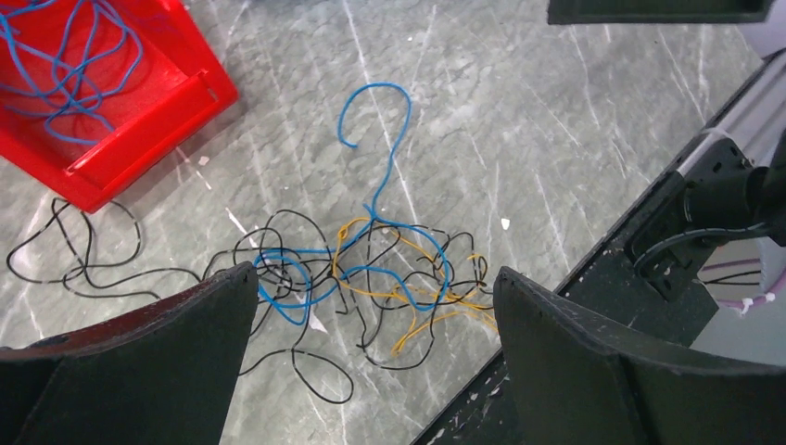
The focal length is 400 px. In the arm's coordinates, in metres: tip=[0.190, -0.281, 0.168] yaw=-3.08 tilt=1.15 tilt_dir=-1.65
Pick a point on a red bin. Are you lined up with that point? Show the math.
Red bin: at (158, 130)
Spot straight below the gripper: (322, 296)
Gap right in the picture ≈ -0.110 m
Gap up in the picture ≈ 0.095 m
Picture right, in the arm's axes = (cos(yaw), sin(yaw)) = (cos(-3.08), sin(-3.08)) = (-0.998, -0.062)
Picture up, in the arm's axes = (-sin(yaw), cos(yaw)) = (0.062, -0.998)
Move = gap right * picture right + gap up * picture up = -0.110 * (-0.998, -0.062) + 0.095 * (0.062, -0.998) = (0.116, -0.088) m
Target = tip + move = (0.190, -0.281) + (0.116, -0.088) = (0.306, -0.369) m
Distance to move = sqrt(0.116^2 + (-0.088)^2) = 0.146 m
Lined up (within 0.02 m)? 0.146 >= 0.02, so no
